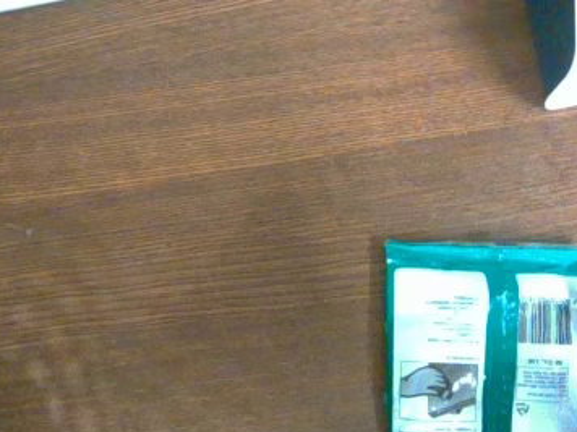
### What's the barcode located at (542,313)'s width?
3.4 centimeters.

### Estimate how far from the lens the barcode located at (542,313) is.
34.6 centimeters.

